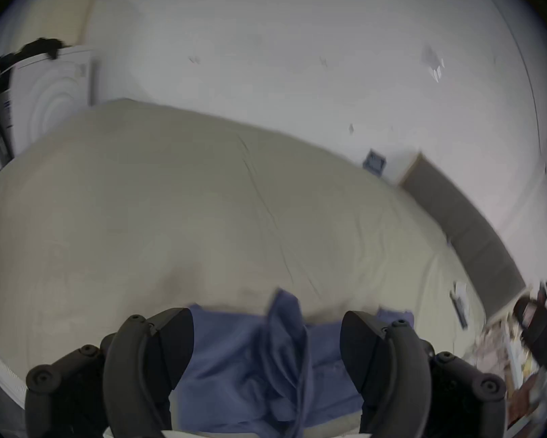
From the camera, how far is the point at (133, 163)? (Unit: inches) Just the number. 14.2
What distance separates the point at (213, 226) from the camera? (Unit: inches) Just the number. 12.7
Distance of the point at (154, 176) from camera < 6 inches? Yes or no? No.
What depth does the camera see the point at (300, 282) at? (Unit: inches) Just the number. 12.0
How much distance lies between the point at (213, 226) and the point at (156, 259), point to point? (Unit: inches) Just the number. 4.5
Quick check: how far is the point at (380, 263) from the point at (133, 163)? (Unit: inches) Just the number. 25.9
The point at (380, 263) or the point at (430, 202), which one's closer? point at (380, 263)
